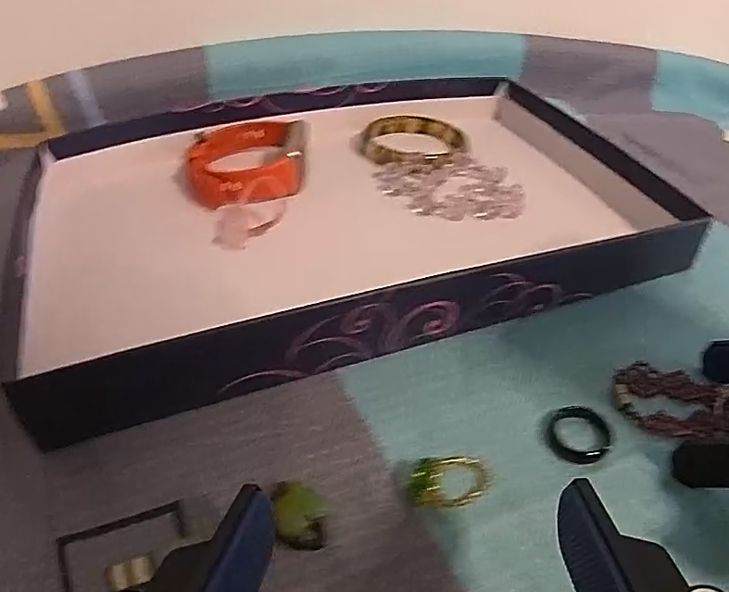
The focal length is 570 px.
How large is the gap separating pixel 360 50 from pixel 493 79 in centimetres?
9.8

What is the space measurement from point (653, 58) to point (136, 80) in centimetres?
46.6

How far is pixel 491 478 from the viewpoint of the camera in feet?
0.523

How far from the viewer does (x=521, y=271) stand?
0.645 feet

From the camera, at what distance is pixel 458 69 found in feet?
1.366

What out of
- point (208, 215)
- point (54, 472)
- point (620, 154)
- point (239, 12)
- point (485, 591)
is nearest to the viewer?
point (485, 591)

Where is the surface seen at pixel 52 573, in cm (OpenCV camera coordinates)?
(-8.8, 7.3, 12.7)

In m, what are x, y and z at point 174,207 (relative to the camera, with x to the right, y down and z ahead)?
(-0.092, -0.043, 0.263)

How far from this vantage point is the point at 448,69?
414 mm

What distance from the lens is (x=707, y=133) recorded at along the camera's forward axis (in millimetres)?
411

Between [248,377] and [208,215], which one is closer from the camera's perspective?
[248,377]

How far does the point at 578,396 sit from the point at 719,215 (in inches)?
7.95

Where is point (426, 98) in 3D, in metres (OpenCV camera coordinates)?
(0.038, -0.126, 0.347)

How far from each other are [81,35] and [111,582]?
337mm

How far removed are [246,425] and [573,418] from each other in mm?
107

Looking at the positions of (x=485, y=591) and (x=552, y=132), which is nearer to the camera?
(x=485, y=591)

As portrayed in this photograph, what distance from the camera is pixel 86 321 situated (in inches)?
7.95

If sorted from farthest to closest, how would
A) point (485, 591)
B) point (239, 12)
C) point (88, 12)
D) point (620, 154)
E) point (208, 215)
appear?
point (239, 12) > point (88, 12) > point (620, 154) > point (208, 215) > point (485, 591)

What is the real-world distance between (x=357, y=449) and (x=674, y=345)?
138 mm

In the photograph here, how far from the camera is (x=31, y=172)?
0.793 ft

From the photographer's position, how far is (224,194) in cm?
25.7

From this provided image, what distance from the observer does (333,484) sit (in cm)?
15.7

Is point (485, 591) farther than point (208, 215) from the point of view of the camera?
No
